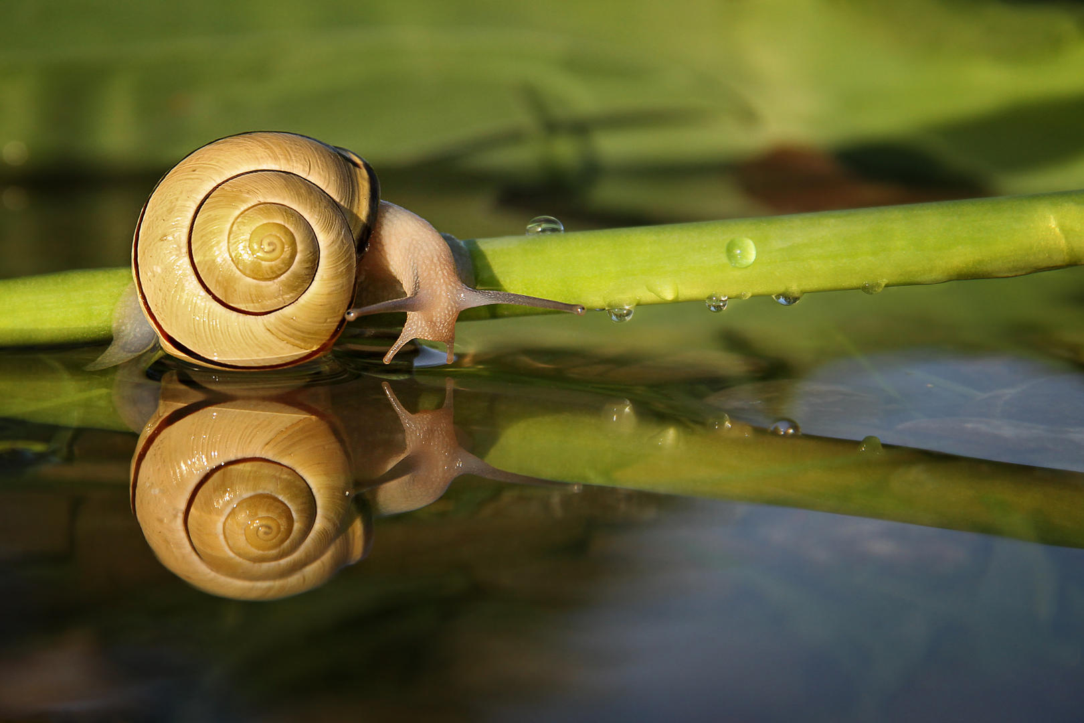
1. narrower than 10 mm, the yellow spiral shell near (253, 250)?
no
2. Camera-to-yellow spiral shell near (253, 250) range, in mm? Number only.
104
